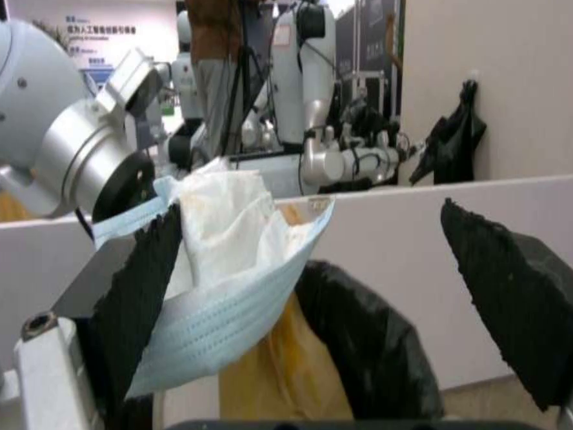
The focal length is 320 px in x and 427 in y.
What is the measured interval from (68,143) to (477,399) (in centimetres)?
89.9

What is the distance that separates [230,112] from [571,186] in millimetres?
1518

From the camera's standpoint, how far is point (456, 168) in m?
1.307

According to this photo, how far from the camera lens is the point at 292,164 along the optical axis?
1101 millimetres

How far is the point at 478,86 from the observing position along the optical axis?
1248 mm

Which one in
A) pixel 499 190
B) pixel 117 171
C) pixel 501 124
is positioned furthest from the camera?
pixel 501 124

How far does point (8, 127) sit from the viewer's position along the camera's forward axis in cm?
23.0

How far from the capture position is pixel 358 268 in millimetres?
643

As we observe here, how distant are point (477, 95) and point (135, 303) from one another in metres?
1.477

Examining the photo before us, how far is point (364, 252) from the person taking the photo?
0.639 metres

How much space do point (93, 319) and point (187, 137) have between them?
7.391 ft

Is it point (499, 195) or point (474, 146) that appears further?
point (474, 146)

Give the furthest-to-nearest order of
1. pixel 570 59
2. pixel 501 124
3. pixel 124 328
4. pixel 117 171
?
pixel 501 124
pixel 570 59
pixel 117 171
pixel 124 328

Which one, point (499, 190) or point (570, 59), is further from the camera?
point (570, 59)

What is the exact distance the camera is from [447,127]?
1.316m

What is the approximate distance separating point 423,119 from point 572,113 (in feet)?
2.478

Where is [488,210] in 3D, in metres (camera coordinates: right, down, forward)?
(0.444, -0.008, 0.680)

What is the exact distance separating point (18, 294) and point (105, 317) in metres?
0.622

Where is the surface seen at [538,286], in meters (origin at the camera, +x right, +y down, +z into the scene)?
(0.065, 0.014, 0.080)

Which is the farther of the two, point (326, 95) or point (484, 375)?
point (326, 95)

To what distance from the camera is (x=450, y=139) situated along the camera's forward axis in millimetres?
1312

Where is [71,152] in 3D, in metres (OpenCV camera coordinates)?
(-0.164, -0.036, 0.241)

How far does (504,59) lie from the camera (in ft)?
3.664
